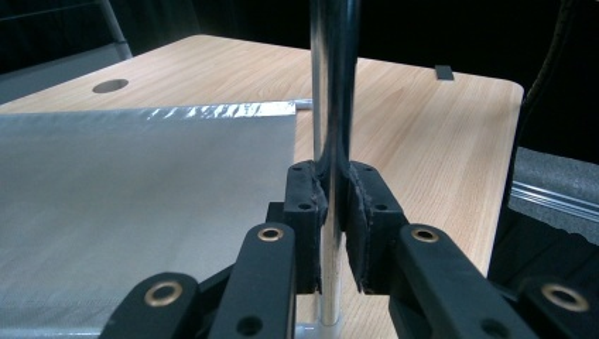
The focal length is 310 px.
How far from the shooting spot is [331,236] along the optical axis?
9.8cm

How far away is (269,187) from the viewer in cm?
25.7

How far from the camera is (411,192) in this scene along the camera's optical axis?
0.797 ft

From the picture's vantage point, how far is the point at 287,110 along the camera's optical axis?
1.174 feet

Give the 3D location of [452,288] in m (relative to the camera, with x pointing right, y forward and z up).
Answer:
(0.028, 0.055, -0.022)

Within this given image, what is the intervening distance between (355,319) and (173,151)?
0.23 metres

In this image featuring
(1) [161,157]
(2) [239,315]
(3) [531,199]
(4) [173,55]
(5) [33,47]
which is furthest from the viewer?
(5) [33,47]

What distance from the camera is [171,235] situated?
0.729ft

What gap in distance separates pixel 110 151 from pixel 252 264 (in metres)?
0.32

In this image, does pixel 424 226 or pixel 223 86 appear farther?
pixel 223 86

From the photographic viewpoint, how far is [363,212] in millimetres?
81

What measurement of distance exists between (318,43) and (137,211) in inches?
8.90

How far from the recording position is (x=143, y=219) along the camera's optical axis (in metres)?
0.24

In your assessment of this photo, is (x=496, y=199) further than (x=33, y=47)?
No

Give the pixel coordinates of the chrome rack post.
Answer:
[332, 85]

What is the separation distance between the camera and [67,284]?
0.20 m

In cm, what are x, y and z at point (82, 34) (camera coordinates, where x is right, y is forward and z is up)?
(-101.0, 141.8, 63.0)
